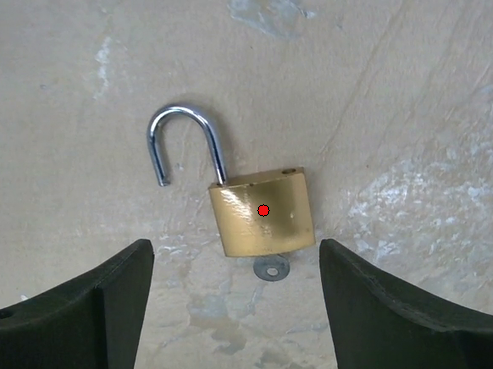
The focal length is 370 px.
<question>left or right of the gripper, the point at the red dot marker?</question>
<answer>Right.</answer>
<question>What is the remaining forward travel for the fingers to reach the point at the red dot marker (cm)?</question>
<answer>3.0 centimetres.</answer>
